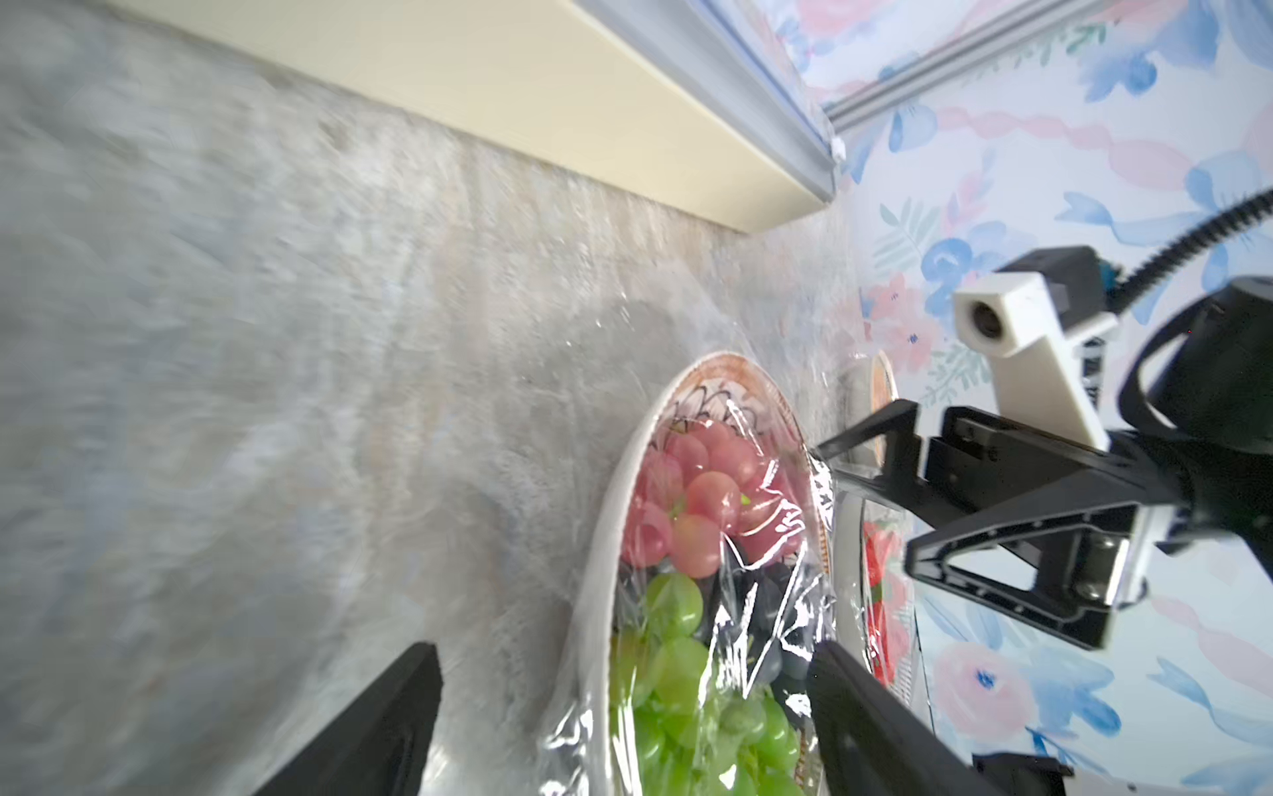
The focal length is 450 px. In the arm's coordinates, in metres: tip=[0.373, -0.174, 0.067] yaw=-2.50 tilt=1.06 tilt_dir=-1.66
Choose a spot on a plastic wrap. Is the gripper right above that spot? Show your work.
Plastic wrap: at (705, 609)
Going straight down, the gripper lands at: (584, 646)
Error right in the image ≈ 0.045 m
Error up in the image ≈ 0.003 m
Image right, in the arm's axes = (cos(yaw), sin(yaw)) = (cos(-2.50), sin(-2.50)) = (-0.801, -0.598)
Image up, in the arm's axes = (-sin(yaw), cos(yaw)) = (0.598, -0.801)
Move = error right × image right + error up × image up = 0.045 × (-0.801, -0.598) + 0.003 × (0.598, -0.801) = (-0.034, -0.029) m
Target = tip + move = (0.373, -0.174) + (-0.034, -0.029) = (0.339, -0.203) m
Length of the move = √((-0.034)² + (-0.029)²) = 0.045 m
Lined up (within 0.02 m)? 0.045 ≥ 0.02, so no
